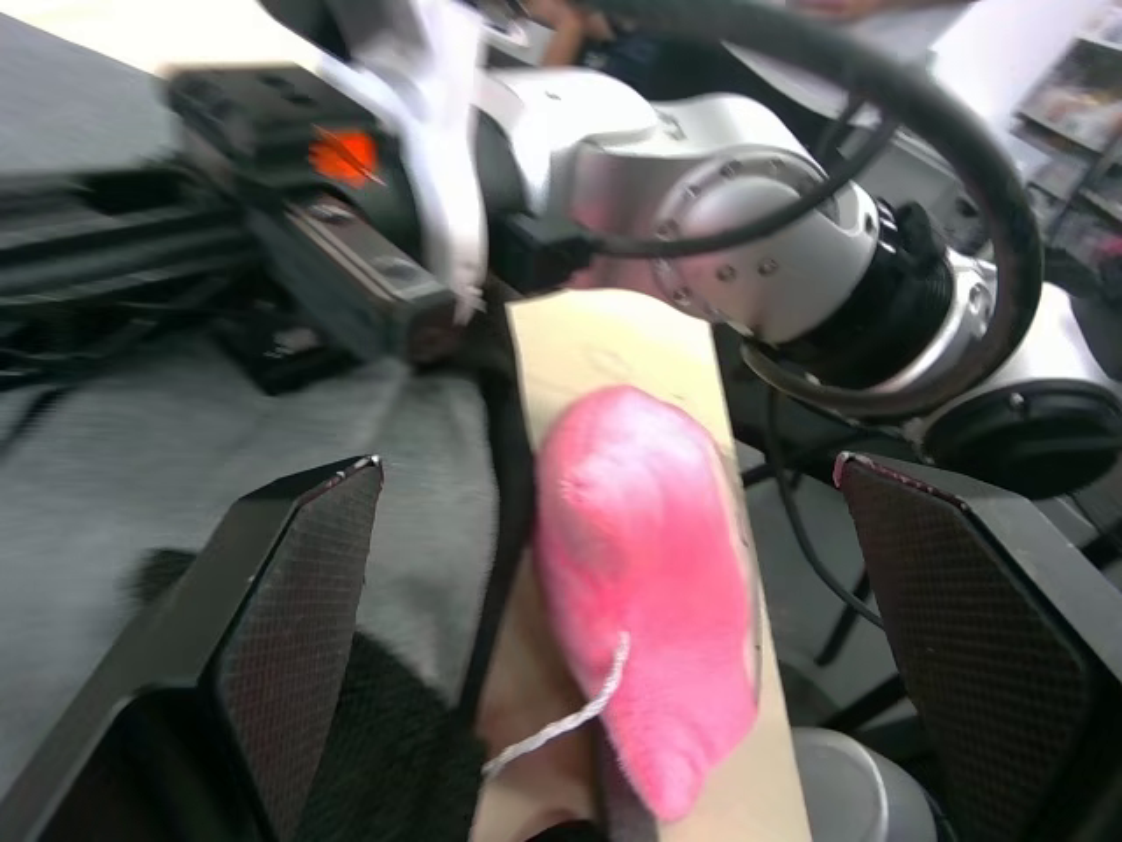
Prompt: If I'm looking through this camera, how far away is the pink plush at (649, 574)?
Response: About 19.4 centimeters from the camera.

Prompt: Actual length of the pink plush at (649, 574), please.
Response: I'd guess 12.1 centimeters.

